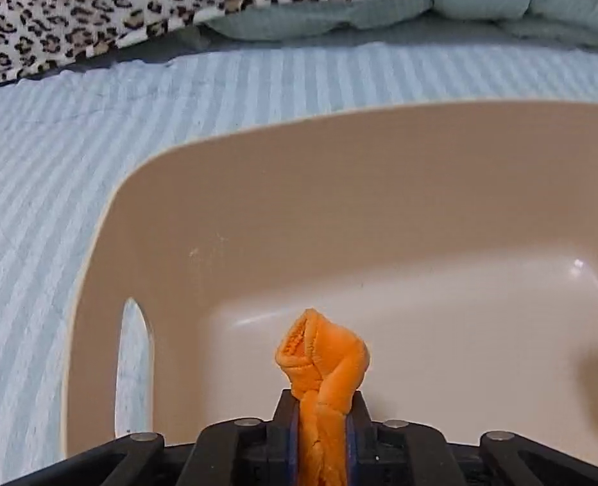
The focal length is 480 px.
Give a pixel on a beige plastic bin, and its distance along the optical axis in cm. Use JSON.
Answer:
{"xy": [168, 175], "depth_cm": 21.9}

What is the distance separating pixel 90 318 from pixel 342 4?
1.735ft

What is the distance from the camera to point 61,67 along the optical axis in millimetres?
563

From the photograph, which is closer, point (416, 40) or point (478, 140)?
point (478, 140)

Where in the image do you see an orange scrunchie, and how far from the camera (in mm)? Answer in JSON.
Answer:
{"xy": [322, 362], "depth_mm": 130}

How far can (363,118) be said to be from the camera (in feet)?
0.746

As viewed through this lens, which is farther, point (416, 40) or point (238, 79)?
point (416, 40)

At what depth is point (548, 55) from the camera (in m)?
0.539

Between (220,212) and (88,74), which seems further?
(88,74)

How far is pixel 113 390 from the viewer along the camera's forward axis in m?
0.153

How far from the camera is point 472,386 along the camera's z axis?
236mm

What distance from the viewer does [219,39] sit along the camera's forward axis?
576 millimetres

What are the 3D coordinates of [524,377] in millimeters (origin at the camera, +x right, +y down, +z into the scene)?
(124, 73, 236)

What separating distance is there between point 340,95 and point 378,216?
0.254 m

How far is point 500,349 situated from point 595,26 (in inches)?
23.00

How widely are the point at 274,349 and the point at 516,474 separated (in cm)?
20.3

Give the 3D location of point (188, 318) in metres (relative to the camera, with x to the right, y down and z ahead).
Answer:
(-0.061, 0.040, 0.255)

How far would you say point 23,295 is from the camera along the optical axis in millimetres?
296

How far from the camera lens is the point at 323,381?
129 millimetres
